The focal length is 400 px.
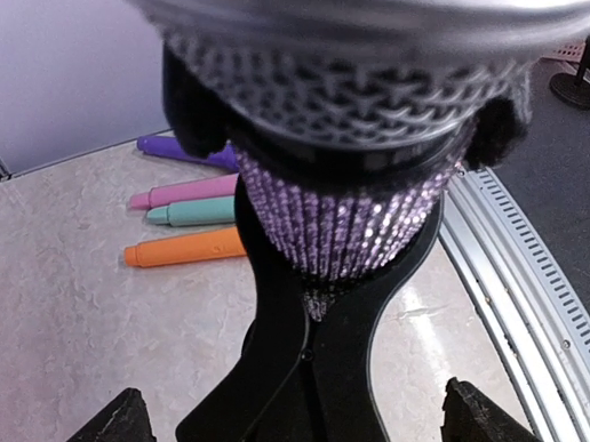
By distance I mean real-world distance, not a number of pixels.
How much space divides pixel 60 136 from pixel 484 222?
2.496 feet

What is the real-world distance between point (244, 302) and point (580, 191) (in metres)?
0.506

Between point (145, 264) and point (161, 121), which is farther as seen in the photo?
point (161, 121)

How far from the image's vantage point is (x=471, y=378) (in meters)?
0.367

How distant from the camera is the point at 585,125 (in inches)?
23.41

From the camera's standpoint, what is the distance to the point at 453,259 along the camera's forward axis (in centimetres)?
46.2

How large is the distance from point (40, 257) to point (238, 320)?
32.7cm

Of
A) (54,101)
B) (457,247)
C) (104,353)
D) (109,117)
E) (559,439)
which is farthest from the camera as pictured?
(109,117)

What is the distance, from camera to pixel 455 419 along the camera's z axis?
0.282ft

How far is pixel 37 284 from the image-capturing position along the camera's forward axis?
0.485 m

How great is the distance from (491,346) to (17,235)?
0.685 m

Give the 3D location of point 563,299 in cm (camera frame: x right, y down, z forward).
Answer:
(31.8, 9.6, 40.2)

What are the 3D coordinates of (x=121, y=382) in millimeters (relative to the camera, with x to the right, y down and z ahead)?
(-191, 179, 396)

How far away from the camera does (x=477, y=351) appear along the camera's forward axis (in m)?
0.385

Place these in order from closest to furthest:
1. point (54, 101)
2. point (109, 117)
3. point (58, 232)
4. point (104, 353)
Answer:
point (104, 353)
point (58, 232)
point (54, 101)
point (109, 117)

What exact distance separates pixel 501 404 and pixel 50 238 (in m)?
0.632

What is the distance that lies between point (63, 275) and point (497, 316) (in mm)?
553

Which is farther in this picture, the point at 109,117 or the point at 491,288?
the point at 109,117

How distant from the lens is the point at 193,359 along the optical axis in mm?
411

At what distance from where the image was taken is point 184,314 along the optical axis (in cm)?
44.6

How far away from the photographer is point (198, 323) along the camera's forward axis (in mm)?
437

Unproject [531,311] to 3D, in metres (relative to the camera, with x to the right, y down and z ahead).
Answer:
(0.270, 0.105, 0.401)

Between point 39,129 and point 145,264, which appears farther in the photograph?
point 39,129
